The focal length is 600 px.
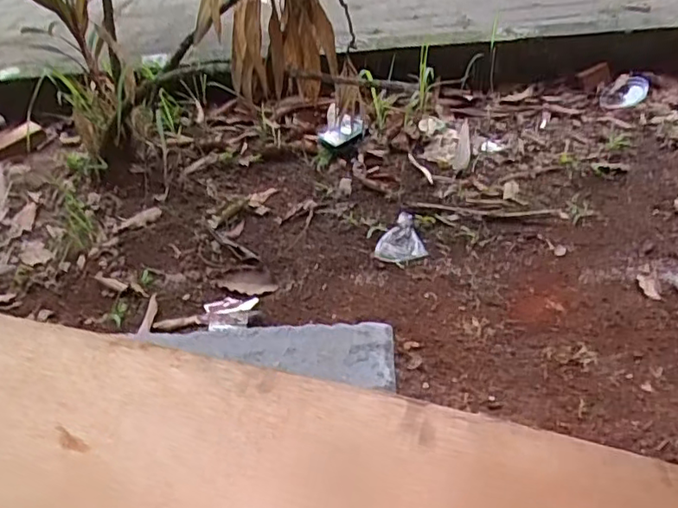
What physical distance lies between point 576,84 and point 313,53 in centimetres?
76.8

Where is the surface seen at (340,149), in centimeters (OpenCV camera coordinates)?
(0.3, -22.1, 126.6)

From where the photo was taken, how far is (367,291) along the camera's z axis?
3.058 feet

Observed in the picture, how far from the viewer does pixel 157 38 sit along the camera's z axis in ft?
7.14

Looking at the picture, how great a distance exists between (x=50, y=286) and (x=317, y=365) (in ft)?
2.24

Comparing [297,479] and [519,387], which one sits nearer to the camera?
[297,479]

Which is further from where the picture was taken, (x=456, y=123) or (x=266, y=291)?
(x=456, y=123)

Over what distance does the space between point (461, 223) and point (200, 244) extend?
465 mm

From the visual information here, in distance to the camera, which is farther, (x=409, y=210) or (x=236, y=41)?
(x=409, y=210)

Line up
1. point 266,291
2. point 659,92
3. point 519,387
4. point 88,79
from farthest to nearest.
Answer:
point 659,92
point 88,79
point 266,291
point 519,387

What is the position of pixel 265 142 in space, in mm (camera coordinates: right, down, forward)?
(-159, -243, 1315)

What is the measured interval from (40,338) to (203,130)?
40.86 inches

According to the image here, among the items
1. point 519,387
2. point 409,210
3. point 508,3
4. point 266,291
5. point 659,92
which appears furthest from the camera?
point 508,3

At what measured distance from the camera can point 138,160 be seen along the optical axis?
1287 millimetres

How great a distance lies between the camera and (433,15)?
6.536 feet

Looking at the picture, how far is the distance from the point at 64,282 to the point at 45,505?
745 millimetres

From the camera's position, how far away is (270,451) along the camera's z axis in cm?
41.7

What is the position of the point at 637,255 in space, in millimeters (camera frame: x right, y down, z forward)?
(477, 2, 947)

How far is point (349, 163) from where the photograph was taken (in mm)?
1233

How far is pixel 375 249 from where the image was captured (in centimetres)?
100.1

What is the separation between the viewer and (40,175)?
1.36 metres

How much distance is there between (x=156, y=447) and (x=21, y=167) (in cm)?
122.7

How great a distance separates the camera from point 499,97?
1436 millimetres
